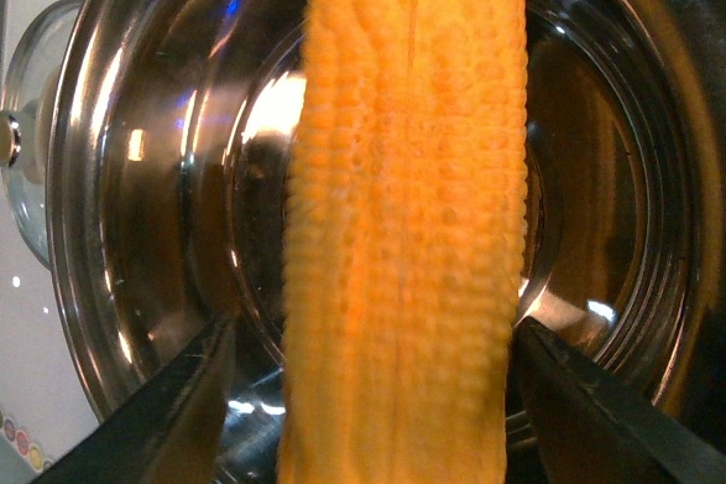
how much do we shift the wrist sideways to center the fingers on the corn
(Unit: cm) Reply in plain English.
Centering the tool tip on the corn calls for a sideways translation of 0.5 centimetres to the right.
Give the depth of the corn relative to the camera. (Unit: cm) Reply in plain English.
The z-distance from the camera to the corn is 8.3 centimetres.
Does the hand have to go higher or lower in its camera image to point at the corn? Reply in plain English.
Seen from the hand camera, aiming at the corn calls for a shift up.
